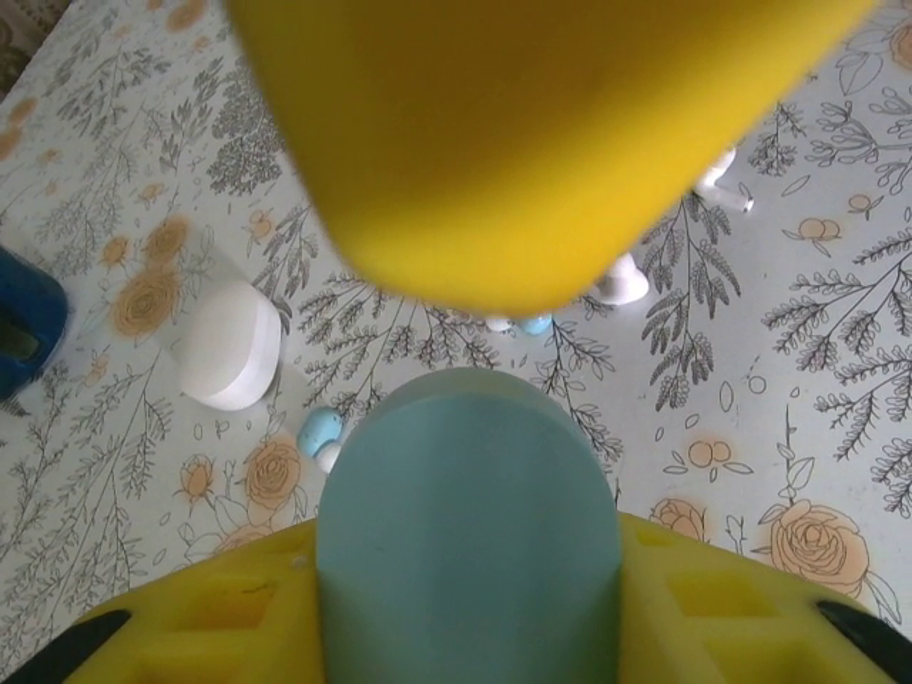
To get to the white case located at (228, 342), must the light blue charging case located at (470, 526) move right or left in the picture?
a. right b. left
b
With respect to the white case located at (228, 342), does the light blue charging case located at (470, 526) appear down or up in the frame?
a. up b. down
b
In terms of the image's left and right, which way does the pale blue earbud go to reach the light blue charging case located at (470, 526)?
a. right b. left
a
